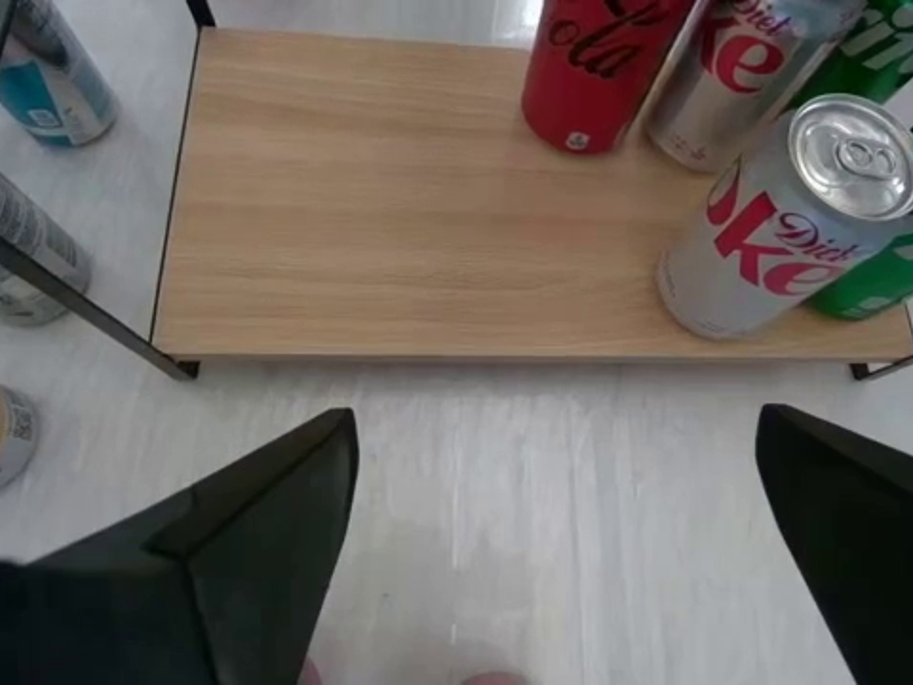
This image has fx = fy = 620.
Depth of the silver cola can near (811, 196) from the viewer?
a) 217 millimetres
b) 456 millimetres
a
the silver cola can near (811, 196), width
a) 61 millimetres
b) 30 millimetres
a
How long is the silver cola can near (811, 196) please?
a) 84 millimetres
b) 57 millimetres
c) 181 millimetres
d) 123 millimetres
d
